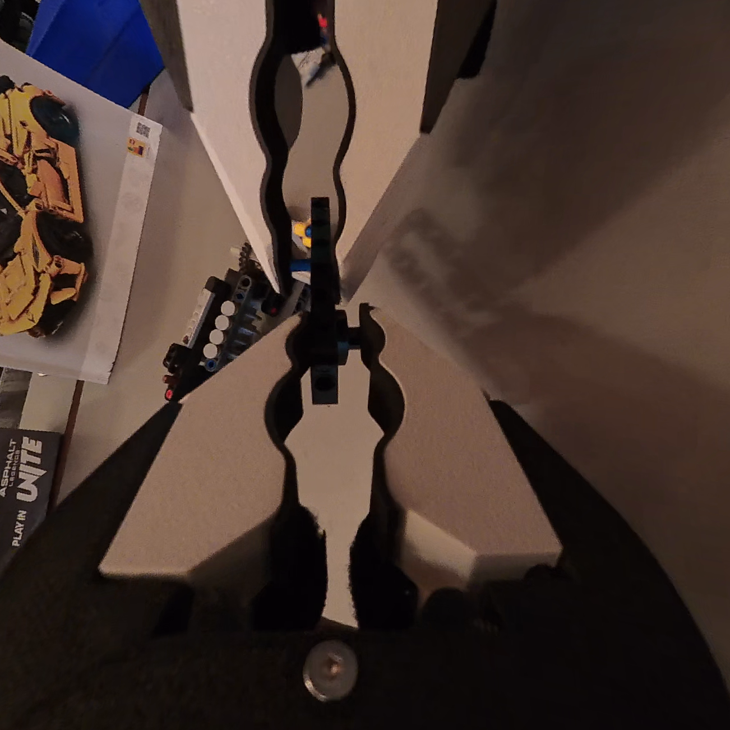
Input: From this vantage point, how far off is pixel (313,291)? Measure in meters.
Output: 0.145 m
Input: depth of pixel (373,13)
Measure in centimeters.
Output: 10.7 cm
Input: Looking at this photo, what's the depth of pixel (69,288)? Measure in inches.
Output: 14.5 in
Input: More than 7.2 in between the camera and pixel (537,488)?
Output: no
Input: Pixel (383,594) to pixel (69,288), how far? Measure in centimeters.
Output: 35.5 cm
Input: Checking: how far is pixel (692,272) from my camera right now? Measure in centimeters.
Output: 14.2 cm
